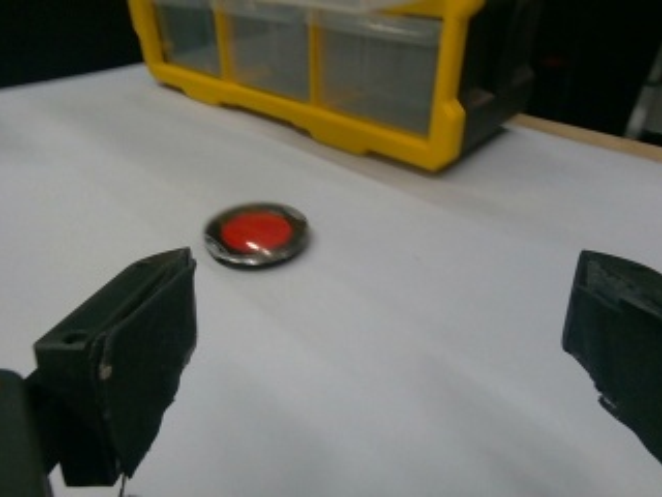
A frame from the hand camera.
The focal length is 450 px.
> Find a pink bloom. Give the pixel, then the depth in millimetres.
I can't find the pink bloom in this picture.
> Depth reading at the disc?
258 mm, roughly.
